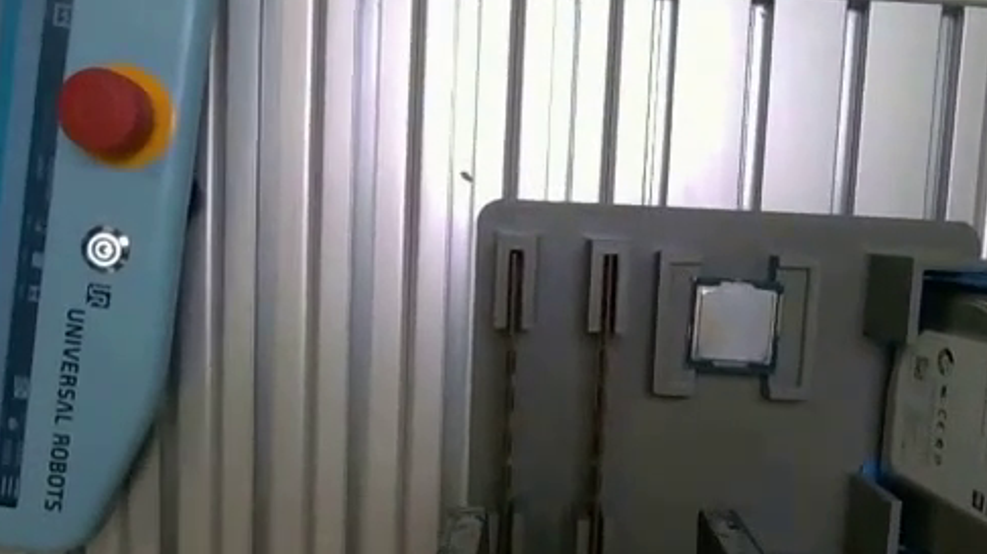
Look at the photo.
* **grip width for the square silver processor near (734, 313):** 3.4 centimetres
